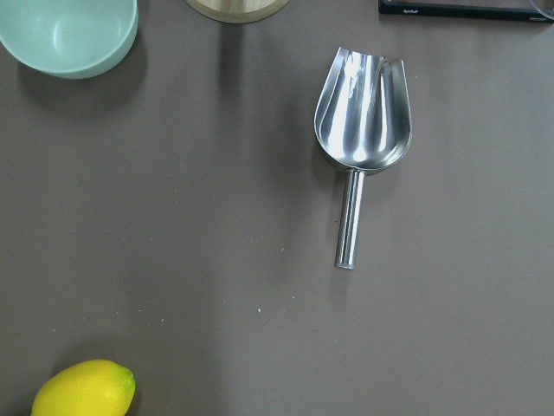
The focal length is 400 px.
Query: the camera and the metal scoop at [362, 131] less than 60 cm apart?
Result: Yes.
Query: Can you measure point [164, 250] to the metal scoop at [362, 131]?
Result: Around 23.6 cm.
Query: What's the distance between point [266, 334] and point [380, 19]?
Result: Somewhere around 36.6 cm.
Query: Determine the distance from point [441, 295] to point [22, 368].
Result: Best guess: 42.8 cm.
